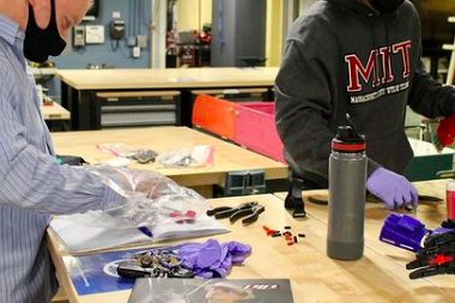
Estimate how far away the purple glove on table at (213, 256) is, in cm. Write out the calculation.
Edges: (175, 251), (251, 251)
True size parallel to the image plane ≈ 16.1 cm
Size in the image = 251 − 175 = 76 px
Focal length ≈ 690 px
Depth = focal length × true size / size in the image = 690 × 16.1 / 76 = 146.2 cm
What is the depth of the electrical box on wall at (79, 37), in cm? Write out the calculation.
Edges: (78, 25), (78, 47)
True size parallel to the image plane ≈ 24.5 cm
Size in the image = 47 − 25 = 22 px
Depth = focal length × true size / size in the image = 690 × 24.5 / 22 = 768.4 cm
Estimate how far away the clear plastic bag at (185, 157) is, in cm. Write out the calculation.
Edges: (155, 160), (213, 154)
True size parallel to the image plane ≈ 25.1 cm
Size in the image = √((213 − 155)² + (160 − 154)²) = 58 px
Depth = focal length × true size / size in the image = 690 × 25.1 / 58 = 298.6 cm
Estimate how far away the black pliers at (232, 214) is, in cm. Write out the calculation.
Edges: (208, 215), (264, 206)
True size parallel to the image plane ≈ 14.9 cm
Size in the image = √((264 − 208)² + (215 − 206)²) = 57 px
Depth = focal length × true size / size in the image = 690 × 14.9 / 57 = 180.4 cm
